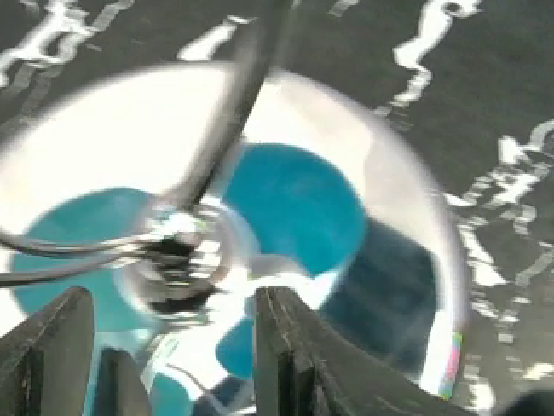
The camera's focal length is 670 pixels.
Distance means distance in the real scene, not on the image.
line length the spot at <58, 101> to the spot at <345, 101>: 9.9 cm
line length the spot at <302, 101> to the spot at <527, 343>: 8.8 cm
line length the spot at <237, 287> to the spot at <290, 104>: 5.9 cm
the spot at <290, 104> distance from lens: 19.4 cm
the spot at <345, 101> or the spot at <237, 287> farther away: The spot at <345, 101>
